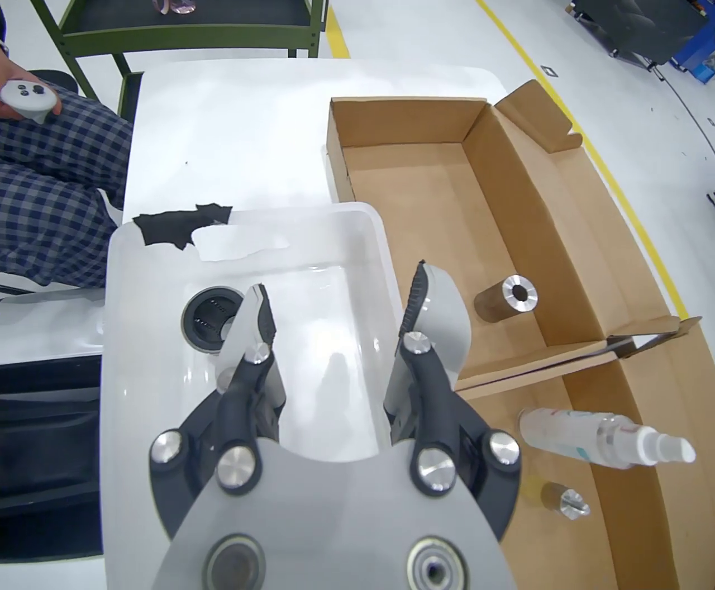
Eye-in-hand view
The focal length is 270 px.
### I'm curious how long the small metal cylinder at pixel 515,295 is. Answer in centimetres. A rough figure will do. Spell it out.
six centimetres

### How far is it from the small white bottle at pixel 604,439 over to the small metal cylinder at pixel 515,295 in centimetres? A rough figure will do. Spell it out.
fourteen centimetres

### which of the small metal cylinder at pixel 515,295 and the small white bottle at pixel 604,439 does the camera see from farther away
the small metal cylinder

